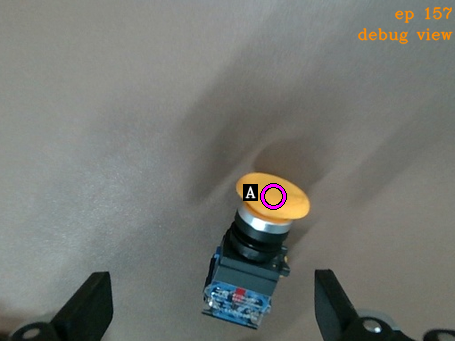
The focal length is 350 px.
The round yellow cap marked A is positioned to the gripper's right.
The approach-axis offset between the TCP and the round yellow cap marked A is 0.9 centimetres.
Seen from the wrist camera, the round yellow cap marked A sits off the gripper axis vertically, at 3.7 centimetres up.
